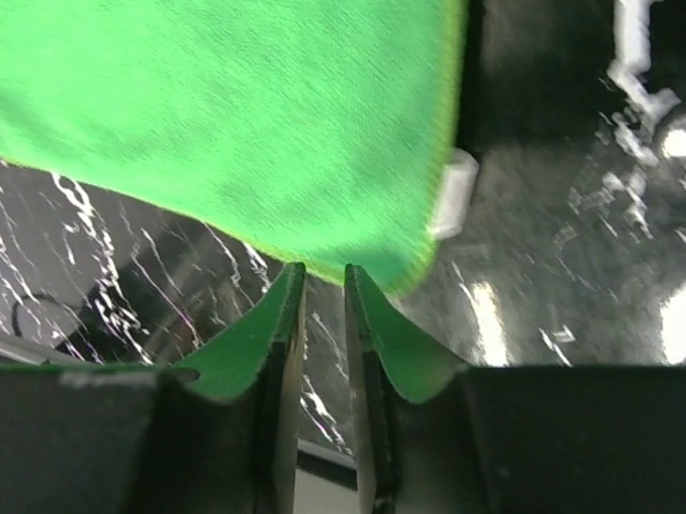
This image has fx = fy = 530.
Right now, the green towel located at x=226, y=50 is 84 millimeters from the gripper tips.
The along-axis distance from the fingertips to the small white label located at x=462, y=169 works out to 33 millimeters.
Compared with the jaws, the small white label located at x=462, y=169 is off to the right.
